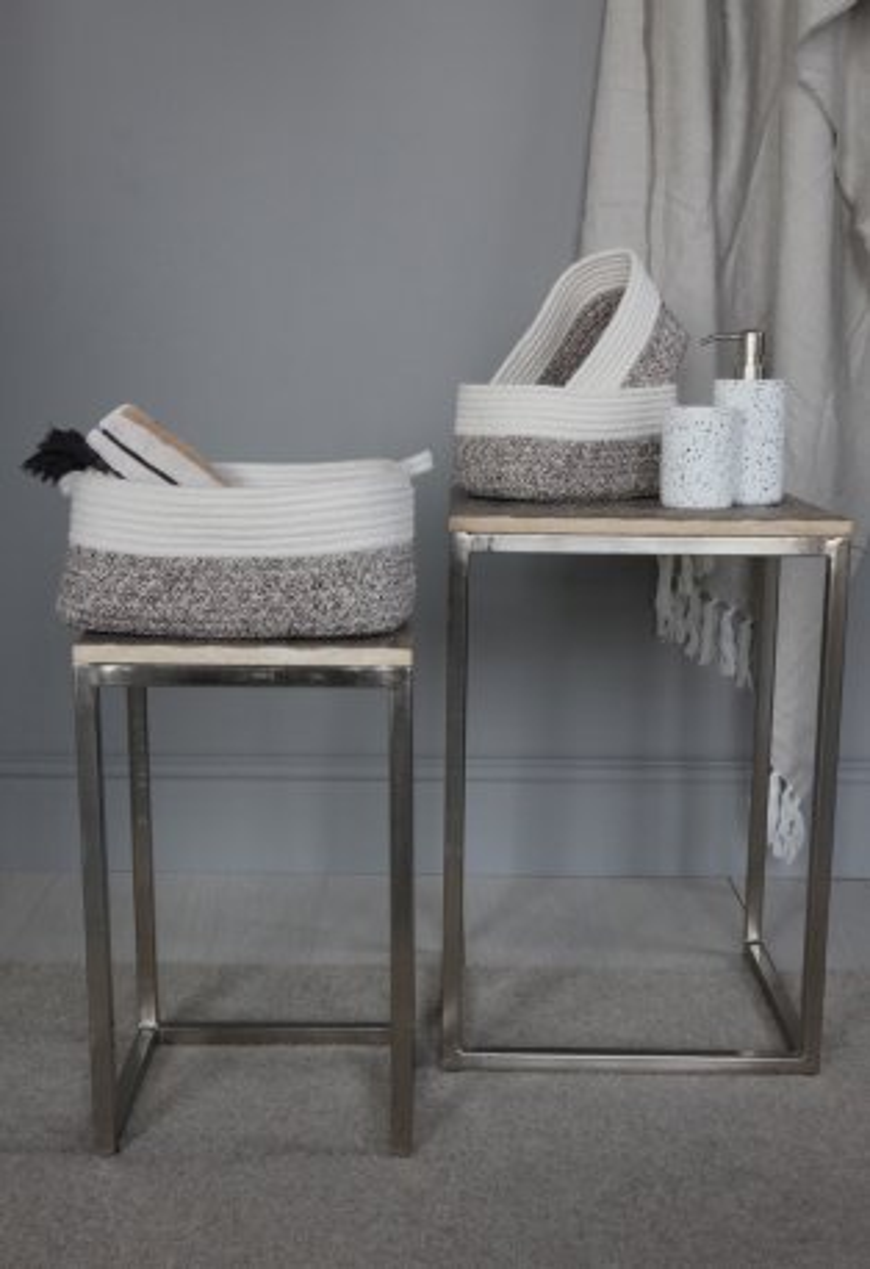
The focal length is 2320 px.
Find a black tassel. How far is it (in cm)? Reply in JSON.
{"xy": [62, 455], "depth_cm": 212.6}
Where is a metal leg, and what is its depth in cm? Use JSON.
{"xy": [453, 804], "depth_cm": 232.6}
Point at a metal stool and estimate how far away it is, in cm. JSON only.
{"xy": [666, 538], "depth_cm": 220.0}
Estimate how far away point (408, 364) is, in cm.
280.6
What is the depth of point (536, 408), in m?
2.267
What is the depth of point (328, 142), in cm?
274.1
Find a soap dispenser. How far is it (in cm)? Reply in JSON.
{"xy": [755, 419], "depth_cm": 228.5}
